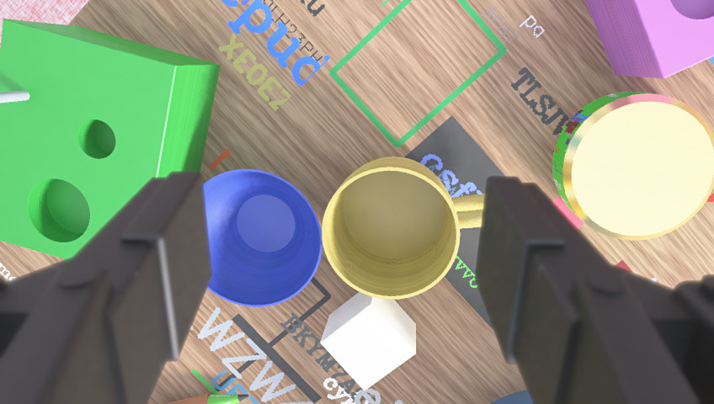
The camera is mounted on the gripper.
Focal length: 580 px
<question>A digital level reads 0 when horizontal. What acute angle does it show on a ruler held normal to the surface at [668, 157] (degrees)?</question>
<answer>90°.</answer>
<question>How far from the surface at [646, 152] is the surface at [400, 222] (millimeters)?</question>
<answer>149 mm.</answer>
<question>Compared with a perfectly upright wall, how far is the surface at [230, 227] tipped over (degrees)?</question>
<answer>40°.</answer>
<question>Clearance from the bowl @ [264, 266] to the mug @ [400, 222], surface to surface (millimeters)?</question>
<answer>4 mm.</answer>
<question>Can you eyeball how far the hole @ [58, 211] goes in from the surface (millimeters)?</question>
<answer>18 mm.</answer>
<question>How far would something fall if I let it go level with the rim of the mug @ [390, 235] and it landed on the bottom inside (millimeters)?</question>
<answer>55 mm.</answer>
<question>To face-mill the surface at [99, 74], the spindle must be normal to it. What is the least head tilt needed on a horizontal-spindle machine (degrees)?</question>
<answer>90°.</answer>
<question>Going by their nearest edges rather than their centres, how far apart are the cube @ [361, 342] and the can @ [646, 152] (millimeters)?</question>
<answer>127 mm.</answer>
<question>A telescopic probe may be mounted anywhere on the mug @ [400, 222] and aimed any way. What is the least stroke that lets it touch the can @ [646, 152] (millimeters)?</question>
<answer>23 mm.</answer>
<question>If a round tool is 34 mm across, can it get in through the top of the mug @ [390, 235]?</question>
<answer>Yes.</answer>
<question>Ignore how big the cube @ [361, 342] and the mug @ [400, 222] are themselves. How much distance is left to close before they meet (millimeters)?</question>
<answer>14 mm.</answer>
